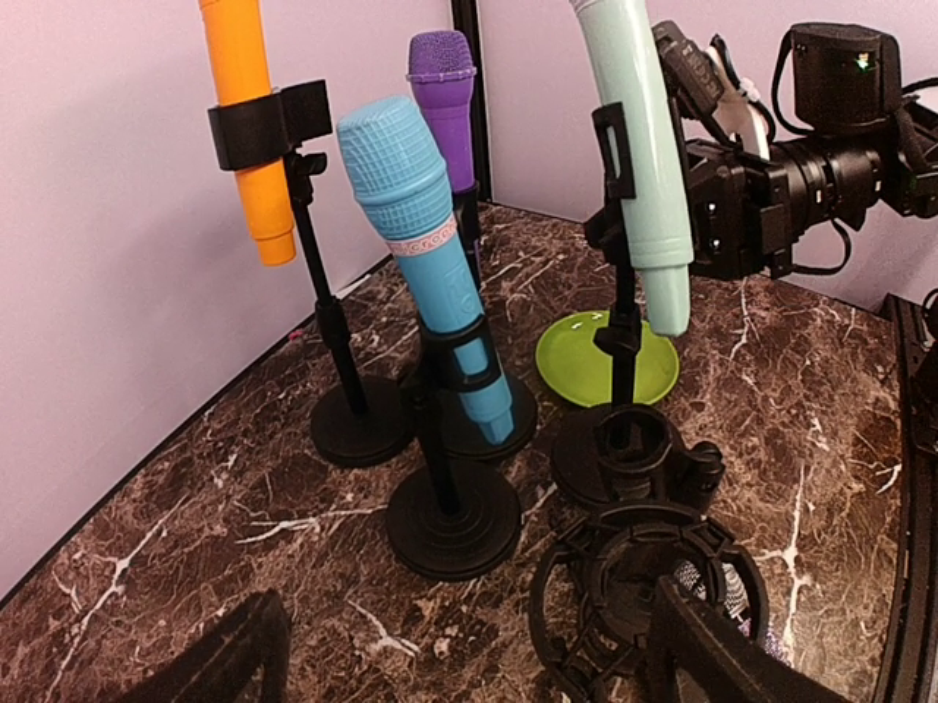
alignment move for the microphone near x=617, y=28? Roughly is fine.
Needs 67 millimeters right and 144 millimeters up to point at the microphone near x=617, y=28.
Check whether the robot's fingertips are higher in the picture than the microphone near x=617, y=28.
No.
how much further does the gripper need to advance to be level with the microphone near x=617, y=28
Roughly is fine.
162 millimeters forward.
